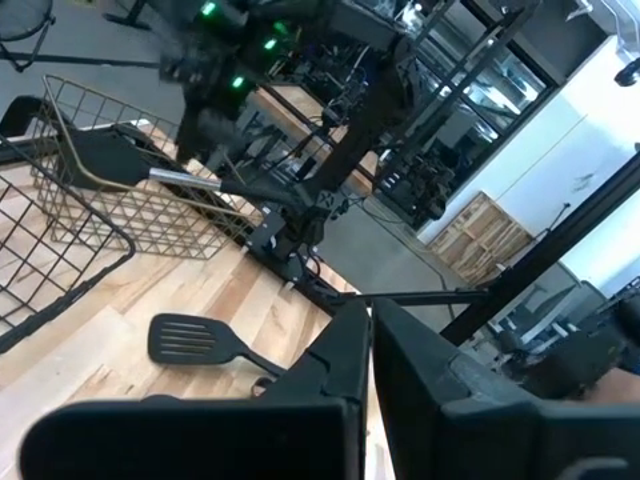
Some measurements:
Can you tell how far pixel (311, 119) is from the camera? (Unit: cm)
Somewhere near 219.8 cm.
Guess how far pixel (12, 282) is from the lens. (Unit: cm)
45.2 cm, roughly.
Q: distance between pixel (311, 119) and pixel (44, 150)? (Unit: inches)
66.4 in
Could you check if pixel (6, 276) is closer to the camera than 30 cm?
No.
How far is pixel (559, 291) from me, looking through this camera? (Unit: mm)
The depth is 3014 mm.
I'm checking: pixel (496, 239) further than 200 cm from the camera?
Yes.
